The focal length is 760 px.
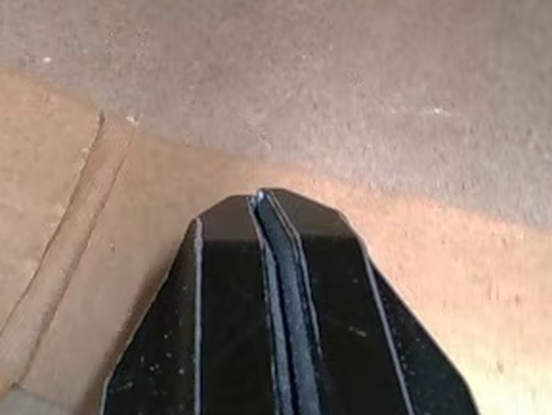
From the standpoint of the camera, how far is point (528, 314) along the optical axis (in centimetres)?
10.6

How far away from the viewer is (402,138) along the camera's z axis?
121mm

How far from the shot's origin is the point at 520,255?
0.365 ft

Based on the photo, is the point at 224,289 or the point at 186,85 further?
the point at 186,85

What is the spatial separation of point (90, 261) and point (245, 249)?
0.029 m

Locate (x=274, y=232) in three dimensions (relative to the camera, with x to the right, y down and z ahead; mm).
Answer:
(0, 3, 80)

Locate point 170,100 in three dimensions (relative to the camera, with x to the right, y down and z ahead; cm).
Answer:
(-1.6, -1.7, 11.7)

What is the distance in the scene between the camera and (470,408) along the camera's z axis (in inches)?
2.58

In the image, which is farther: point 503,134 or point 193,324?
point 503,134

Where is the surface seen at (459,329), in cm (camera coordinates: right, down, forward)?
(2.4, 1.6, 10.3)

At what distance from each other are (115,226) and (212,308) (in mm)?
35

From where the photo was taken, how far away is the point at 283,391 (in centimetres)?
6.5

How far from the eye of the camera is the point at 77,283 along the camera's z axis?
0.094m

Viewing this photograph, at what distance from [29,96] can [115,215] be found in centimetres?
2.6

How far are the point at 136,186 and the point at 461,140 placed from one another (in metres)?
0.052

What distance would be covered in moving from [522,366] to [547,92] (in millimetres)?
53

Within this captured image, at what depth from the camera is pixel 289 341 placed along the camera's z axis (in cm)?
6.8

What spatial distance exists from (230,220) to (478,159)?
54 millimetres

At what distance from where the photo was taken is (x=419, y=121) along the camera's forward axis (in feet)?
0.408

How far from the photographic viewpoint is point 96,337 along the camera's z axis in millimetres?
89

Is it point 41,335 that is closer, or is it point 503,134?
point 41,335
